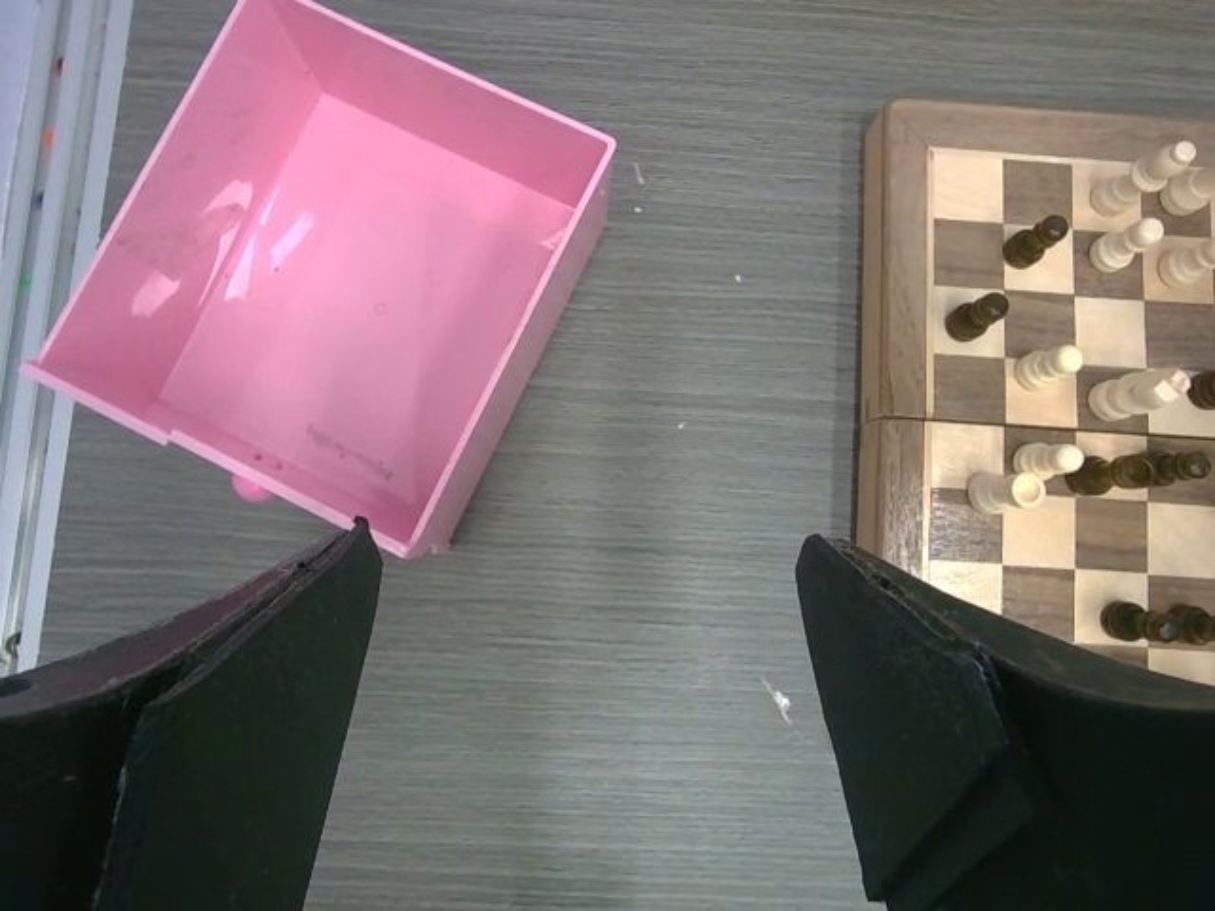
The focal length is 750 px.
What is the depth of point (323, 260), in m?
0.330
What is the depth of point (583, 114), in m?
0.344
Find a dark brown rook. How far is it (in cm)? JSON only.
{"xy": [1028, 245], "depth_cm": 30.3}
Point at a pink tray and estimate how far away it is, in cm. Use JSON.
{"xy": [344, 255], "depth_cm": 33.1}
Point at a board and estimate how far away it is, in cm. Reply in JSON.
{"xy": [959, 175], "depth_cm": 31.9}
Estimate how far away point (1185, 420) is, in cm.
30.9
